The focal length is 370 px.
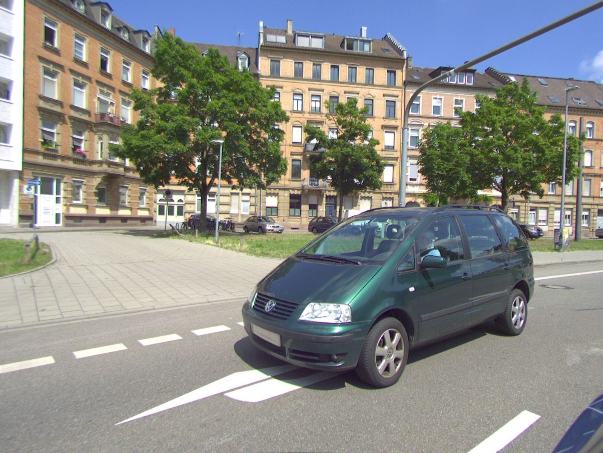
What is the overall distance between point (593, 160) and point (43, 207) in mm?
56949

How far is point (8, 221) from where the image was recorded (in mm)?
25692

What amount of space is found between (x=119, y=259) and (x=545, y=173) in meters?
29.5

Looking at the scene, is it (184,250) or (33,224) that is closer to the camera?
(184,250)

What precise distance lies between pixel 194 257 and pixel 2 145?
20730 mm

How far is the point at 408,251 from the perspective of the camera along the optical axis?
383 centimetres

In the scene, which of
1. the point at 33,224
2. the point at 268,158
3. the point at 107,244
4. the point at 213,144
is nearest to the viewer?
the point at 107,244

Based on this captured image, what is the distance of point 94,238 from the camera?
19.9m

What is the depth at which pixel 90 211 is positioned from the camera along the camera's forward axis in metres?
30.8

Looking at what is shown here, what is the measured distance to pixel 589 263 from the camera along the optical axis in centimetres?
1638

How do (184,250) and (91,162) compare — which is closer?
(184,250)

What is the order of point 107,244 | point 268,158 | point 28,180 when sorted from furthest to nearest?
1. point 28,180
2. point 268,158
3. point 107,244

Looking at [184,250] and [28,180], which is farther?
[28,180]

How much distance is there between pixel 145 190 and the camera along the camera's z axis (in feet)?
122

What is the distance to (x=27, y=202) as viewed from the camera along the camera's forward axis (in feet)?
85.1

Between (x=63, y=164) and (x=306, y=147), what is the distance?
858 inches

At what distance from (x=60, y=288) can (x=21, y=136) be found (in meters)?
23.9

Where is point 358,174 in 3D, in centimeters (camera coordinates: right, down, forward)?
(354, -308, 2324)

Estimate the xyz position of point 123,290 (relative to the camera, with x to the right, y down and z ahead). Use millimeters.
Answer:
(-3547, 1219, 7431)

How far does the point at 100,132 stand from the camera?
101 feet

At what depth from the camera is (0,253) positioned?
464 inches

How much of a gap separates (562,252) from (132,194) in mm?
33610

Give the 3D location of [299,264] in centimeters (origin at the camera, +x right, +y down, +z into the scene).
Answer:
(-3, 42, 441)
